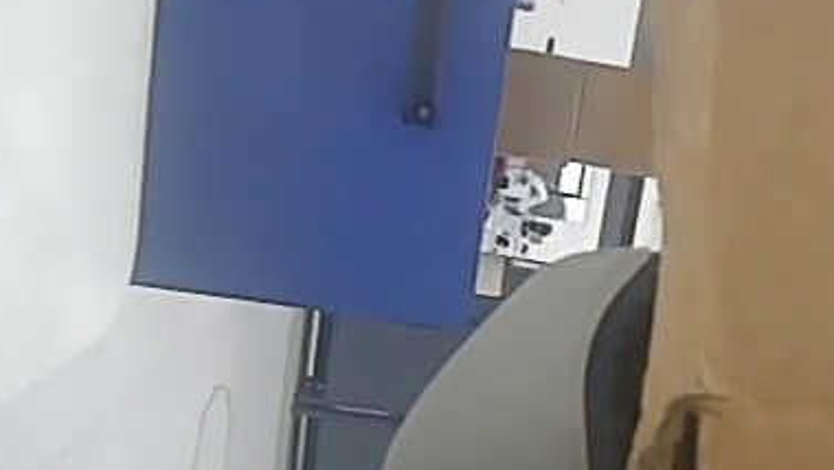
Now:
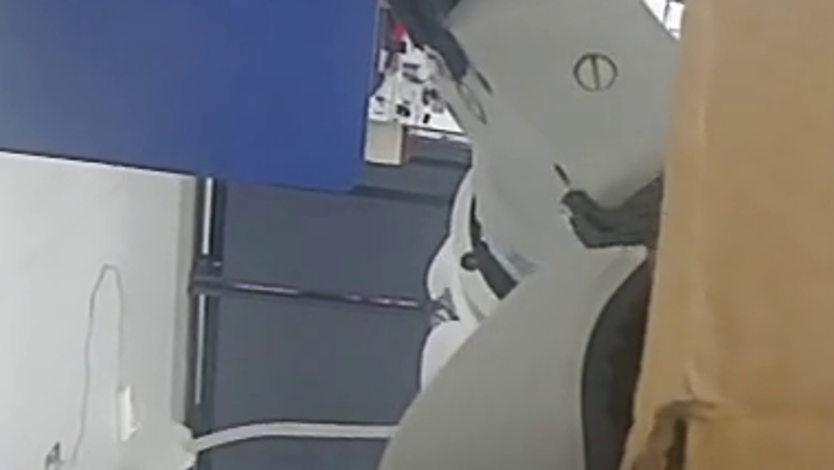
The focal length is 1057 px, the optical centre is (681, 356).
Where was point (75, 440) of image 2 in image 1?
out of view
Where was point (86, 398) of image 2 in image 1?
out of view
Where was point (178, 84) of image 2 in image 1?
[307, 227]
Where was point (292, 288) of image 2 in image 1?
[391, 411]
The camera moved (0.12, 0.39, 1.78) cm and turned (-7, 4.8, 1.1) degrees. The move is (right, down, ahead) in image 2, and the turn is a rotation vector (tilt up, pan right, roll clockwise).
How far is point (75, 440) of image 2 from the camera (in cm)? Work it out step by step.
Match in image 1: out of view, so can't triangulate
Depth by eye: about 327.3 cm
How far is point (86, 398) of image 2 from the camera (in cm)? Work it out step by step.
Match in image 1: out of view, so can't triangulate
Depth by eye: about 341.4 cm
